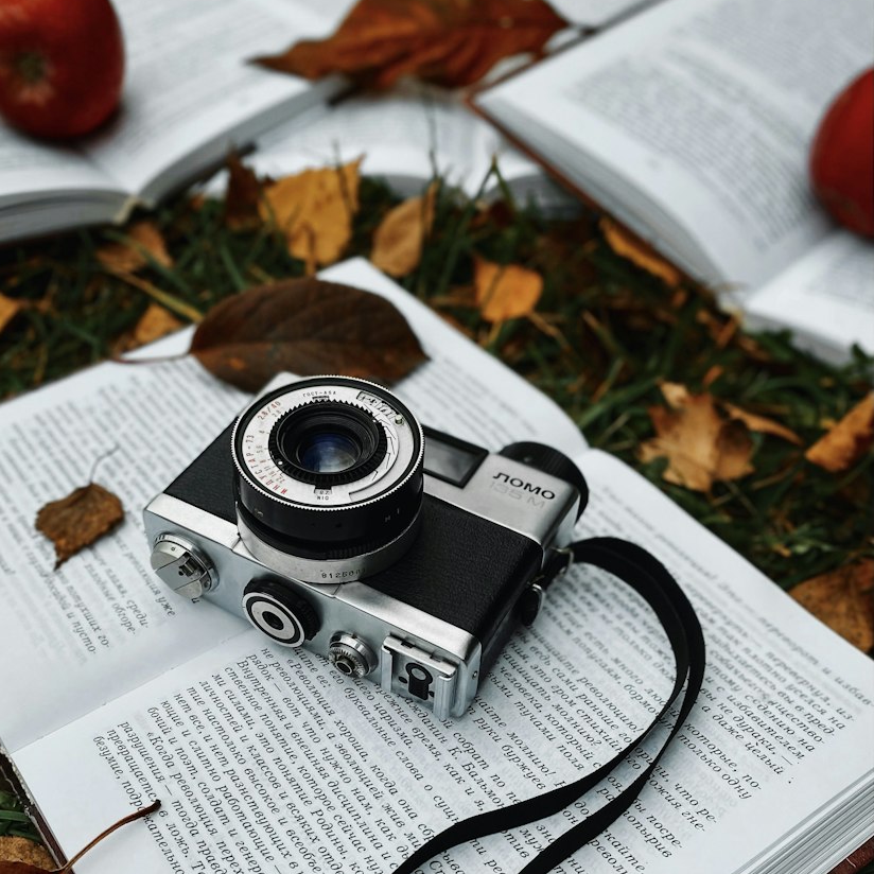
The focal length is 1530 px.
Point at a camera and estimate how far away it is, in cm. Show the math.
Location: (370, 537)
Opposite edges: (157, 493), (556, 572)
Span in the image = sqrt((556 - 157)^2 + (572 - 493)^2) = 407 px
True span: about 11.1 cm
Distance = focal length * true span / span in the image = 1530 * 11.1 / 407 = 41.7 cm
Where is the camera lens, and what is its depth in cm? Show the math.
Location: (328, 477)
Opposite edges: (322, 583), (332, 377)
Span in the image = sqrt((332 - 322)^2 + (583 - 377)^2) = 206 px
True span: about 5.5 cm
Distance = focal length * true span / span in the image = 1530 * 5.5 / 206 = 40.8 cm
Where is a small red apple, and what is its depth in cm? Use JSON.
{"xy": [45, 46], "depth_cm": 57.1}
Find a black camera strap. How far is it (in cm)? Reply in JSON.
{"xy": [514, 815], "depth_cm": 41.4}
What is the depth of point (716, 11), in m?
0.644
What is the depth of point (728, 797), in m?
0.419
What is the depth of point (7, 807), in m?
0.441
